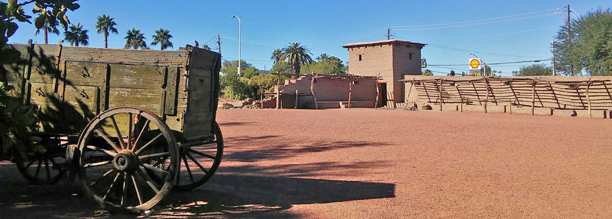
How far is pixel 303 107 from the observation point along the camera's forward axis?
33.1 metres

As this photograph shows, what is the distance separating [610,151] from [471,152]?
316 cm

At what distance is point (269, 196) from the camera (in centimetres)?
579

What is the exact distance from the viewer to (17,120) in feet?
14.1

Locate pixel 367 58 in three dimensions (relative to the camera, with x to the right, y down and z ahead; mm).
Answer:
(5352, -4448, 38156)

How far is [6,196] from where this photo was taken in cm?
528

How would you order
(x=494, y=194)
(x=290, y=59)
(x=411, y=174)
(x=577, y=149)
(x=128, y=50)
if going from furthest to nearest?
(x=290, y=59) > (x=577, y=149) > (x=411, y=174) > (x=494, y=194) > (x=128, y=50)

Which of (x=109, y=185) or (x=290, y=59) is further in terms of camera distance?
(x=290, y=59)

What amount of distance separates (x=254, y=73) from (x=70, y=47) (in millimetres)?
50326

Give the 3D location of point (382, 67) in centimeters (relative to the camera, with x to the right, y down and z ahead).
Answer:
(649, -361, 3731)

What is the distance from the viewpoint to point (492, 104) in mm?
27969

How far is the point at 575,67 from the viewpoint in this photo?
37.1 meters

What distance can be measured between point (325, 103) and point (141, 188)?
28265 mm

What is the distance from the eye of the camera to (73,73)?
4.87 m

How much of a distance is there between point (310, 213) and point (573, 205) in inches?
128

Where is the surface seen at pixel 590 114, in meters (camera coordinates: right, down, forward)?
(14.25, 0.26, 22.00)

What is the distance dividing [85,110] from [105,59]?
1.97 feet

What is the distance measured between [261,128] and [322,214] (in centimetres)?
1107

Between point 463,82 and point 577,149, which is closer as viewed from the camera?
point 577,149

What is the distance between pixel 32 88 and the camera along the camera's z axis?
16.1ft

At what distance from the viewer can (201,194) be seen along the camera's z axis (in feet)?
18.7

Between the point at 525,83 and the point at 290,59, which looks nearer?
the point at 525,83

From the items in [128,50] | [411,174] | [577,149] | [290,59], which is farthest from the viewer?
[290,59]
